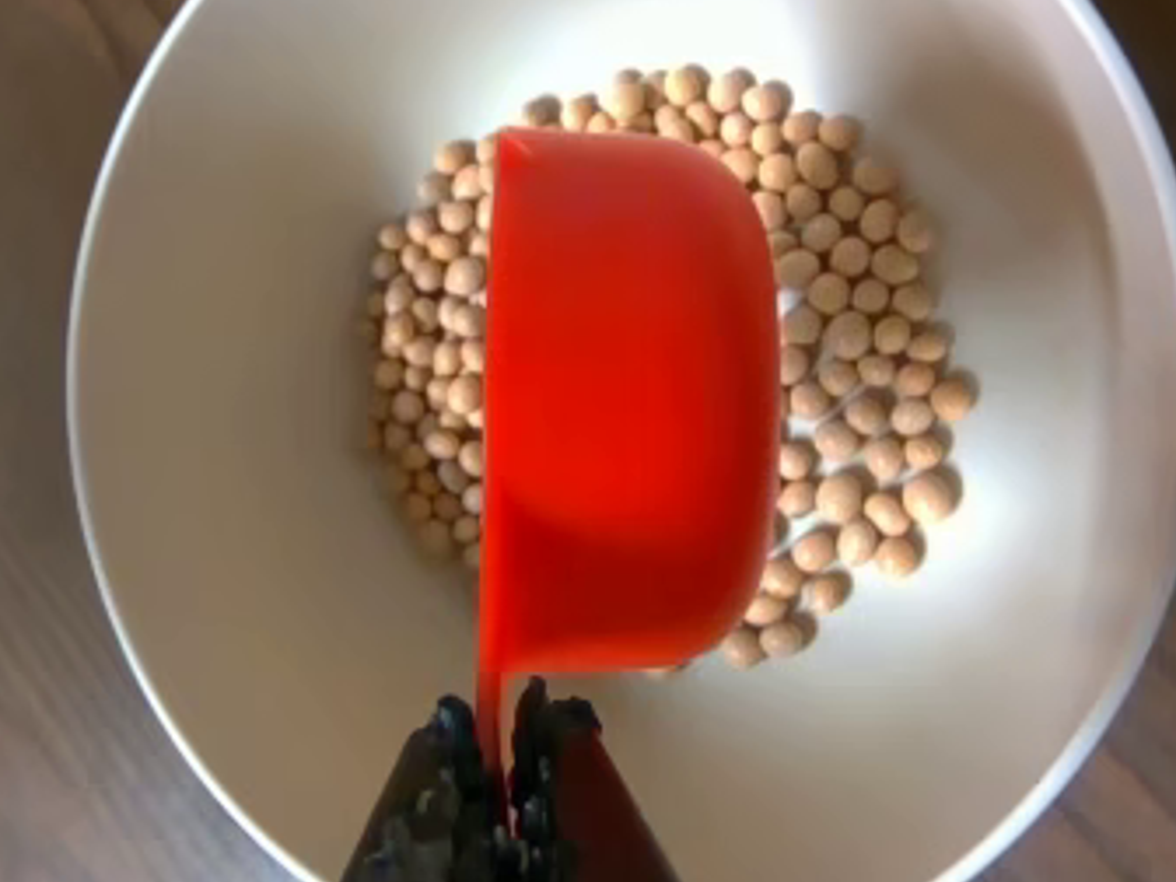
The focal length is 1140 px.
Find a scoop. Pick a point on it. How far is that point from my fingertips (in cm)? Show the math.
Where the fingertips would meet: at (466, 817), depth ~ 9.5 cm
Scoop: at (631, 267), depth ~ 9.8 cm
Forward = object depth - fingertip depth = 9.8 - 9.5 = 0.3 cm
Right of the fingertips ~ 1.4 cm
Down from the fingertips ~ -4.6 cm
Straight-line distance = sqrt(forward**2 + right**2 + down**2) = sqrt(0.3**2 + 1.4**2 + (-4.6)**2) = 4.8 cm
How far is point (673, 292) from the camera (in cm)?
9.8
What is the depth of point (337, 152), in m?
0.217
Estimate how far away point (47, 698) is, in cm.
34.6
